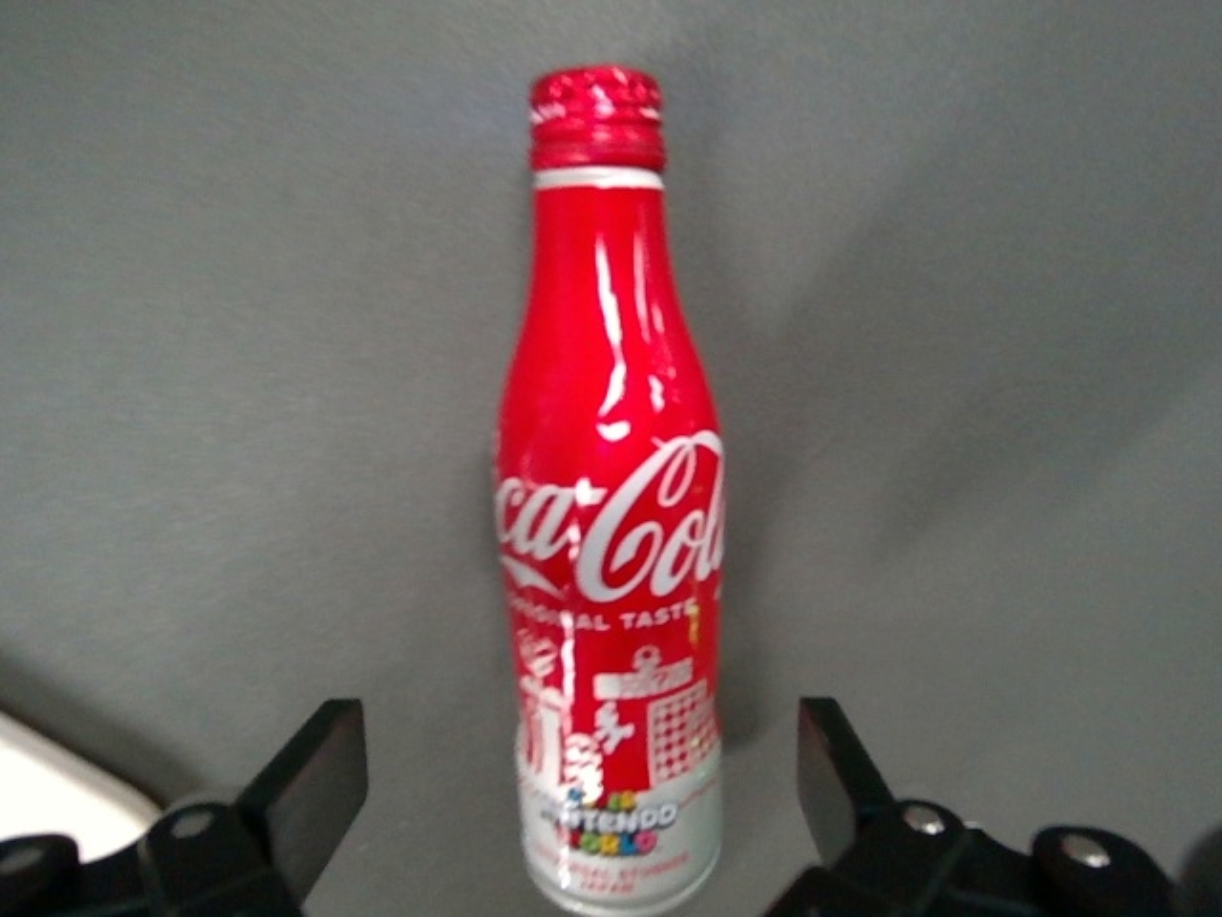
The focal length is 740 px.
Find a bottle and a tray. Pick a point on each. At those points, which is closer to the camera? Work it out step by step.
Bottle: at (611, 495), depth: about 13.7 cm
Tray: at (39, 768), depth: about 18.5 cm
Depths: 13.7 < 18.5
Closer to the camera: bottle
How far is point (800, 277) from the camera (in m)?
0.18
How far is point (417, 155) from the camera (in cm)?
16.7
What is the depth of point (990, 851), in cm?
9.6
